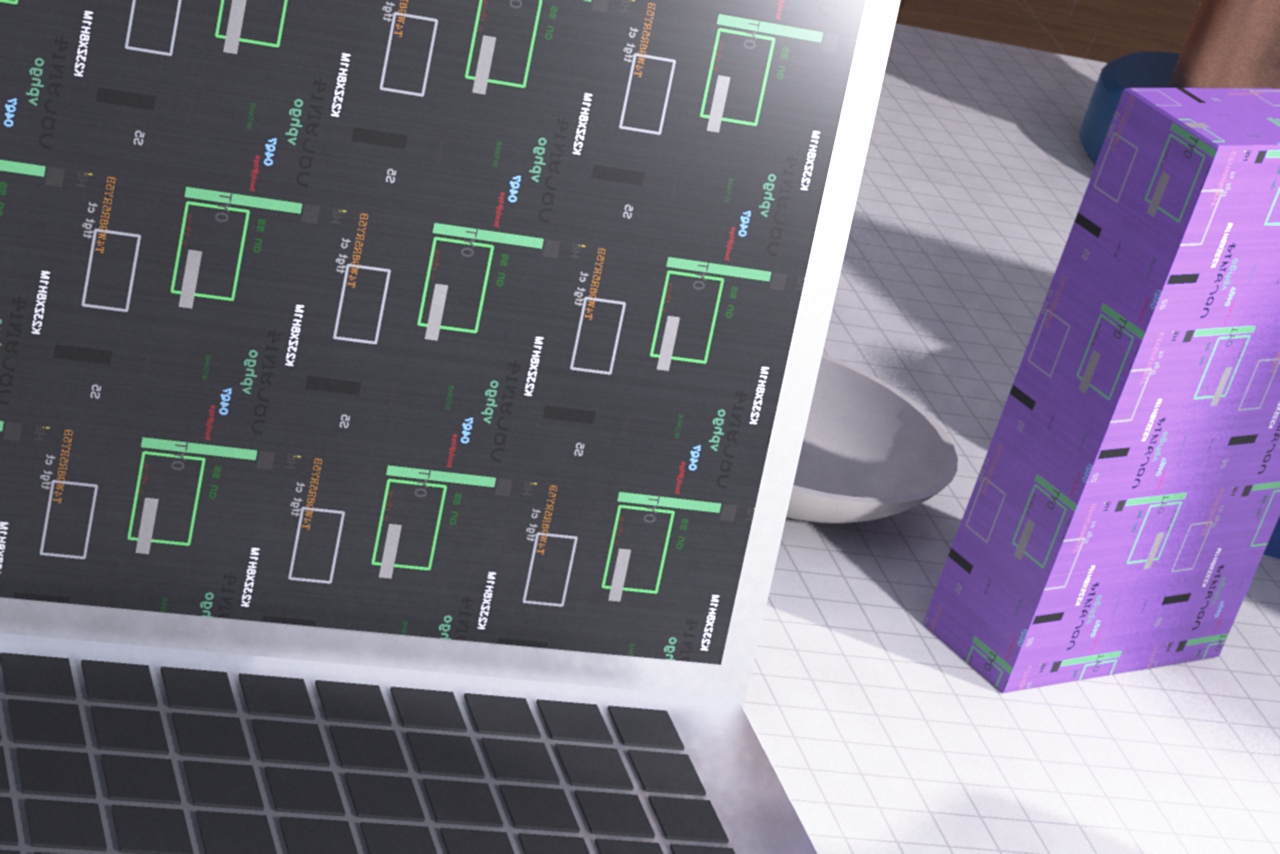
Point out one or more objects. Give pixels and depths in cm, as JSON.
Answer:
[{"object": "box", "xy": [1136, 412], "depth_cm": 82.8}]

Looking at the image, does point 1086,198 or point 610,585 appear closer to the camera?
point 610,585

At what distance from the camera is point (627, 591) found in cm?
77.5

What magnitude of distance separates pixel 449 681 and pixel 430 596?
22 mm

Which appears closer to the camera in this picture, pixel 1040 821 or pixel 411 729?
pixel 411 729

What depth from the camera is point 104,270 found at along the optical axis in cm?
70.9

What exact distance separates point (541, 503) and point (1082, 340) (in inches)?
6.47

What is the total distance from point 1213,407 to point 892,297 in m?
0.262

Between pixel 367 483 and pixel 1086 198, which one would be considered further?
pixel 1086 198

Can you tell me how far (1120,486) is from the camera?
842 mm

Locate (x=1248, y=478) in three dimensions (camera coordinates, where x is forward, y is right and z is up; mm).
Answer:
(877, 173, -15)

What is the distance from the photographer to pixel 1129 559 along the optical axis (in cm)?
86.3

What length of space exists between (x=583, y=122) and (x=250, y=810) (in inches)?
7.14

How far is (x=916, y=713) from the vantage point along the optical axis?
2.750 ft

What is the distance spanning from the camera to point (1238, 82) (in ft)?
4.117

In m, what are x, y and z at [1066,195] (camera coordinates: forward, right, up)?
(1.246, 0.172, 0.094)

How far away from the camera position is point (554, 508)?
76.2 centimetres

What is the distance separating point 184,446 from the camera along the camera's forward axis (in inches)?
28.61
